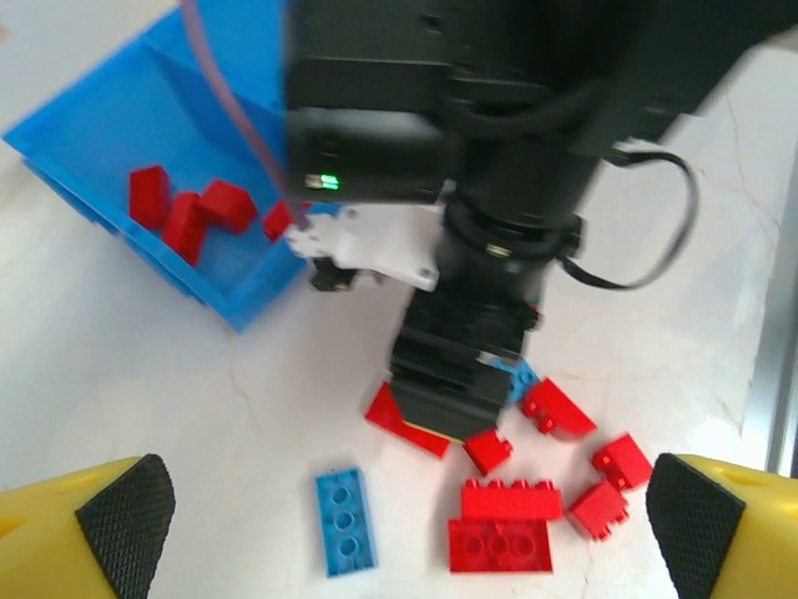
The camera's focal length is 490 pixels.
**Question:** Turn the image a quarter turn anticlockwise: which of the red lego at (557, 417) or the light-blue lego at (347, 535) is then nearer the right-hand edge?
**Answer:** The light-blue lego.

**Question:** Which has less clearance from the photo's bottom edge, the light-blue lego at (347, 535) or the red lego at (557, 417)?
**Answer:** The light-blue lego.

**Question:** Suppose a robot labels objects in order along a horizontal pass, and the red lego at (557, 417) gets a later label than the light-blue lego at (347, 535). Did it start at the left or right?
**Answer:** Left.

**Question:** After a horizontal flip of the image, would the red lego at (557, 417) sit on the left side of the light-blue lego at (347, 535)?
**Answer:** Yes.

